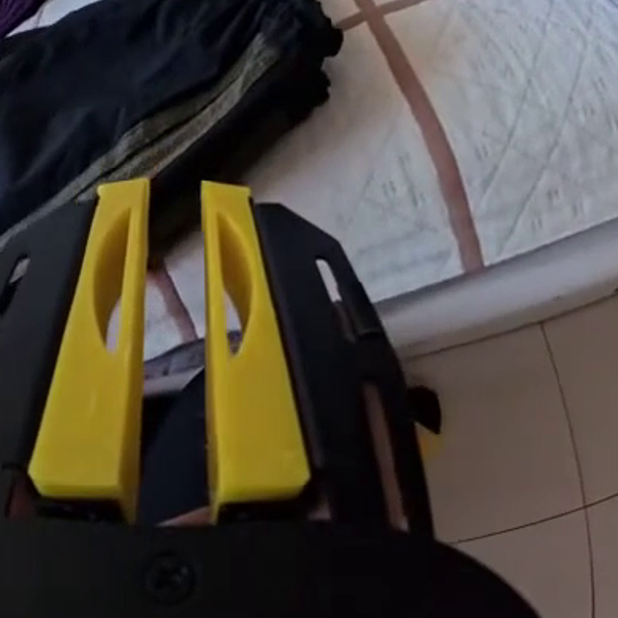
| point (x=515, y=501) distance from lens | 63.4 cm |
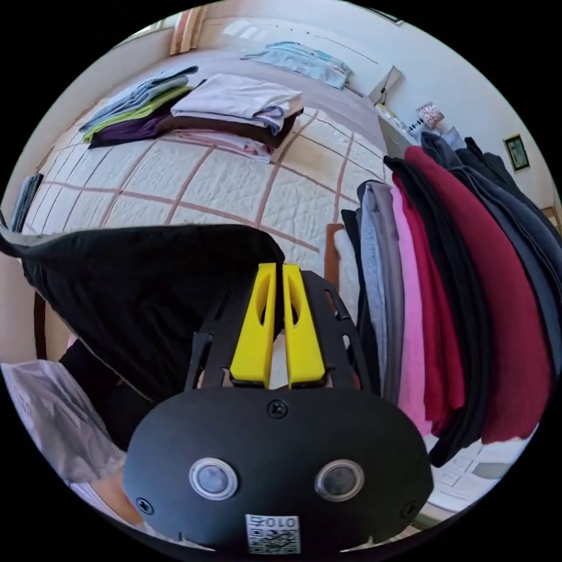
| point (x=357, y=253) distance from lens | 22.0 cm |
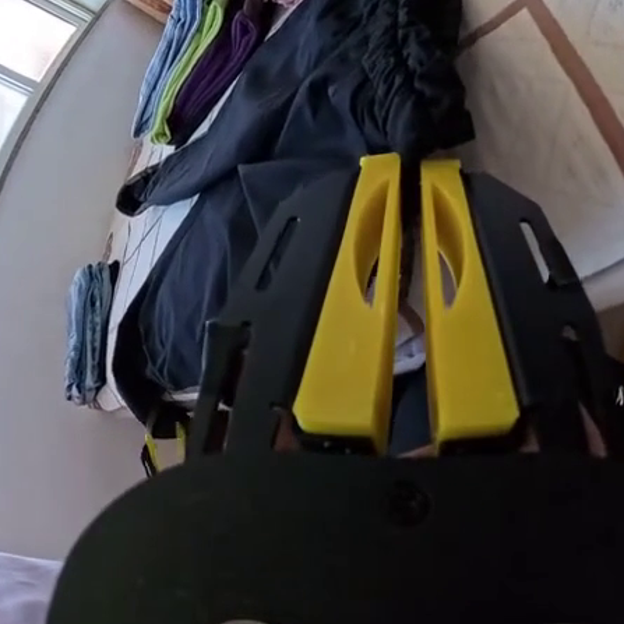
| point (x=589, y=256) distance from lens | 17.5 cm |
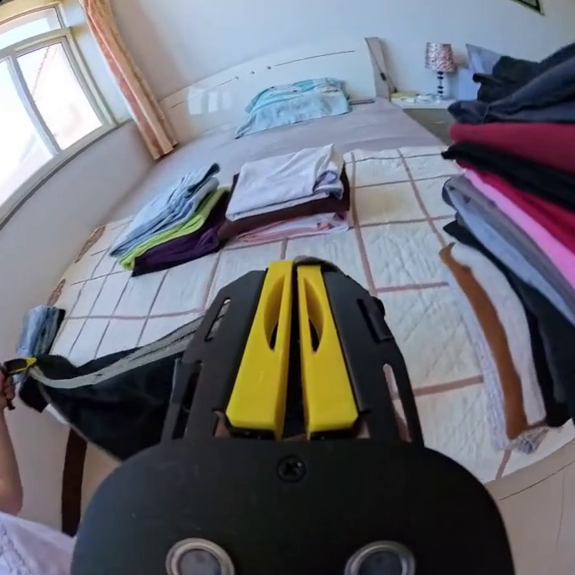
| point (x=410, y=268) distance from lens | 41.2 cm |
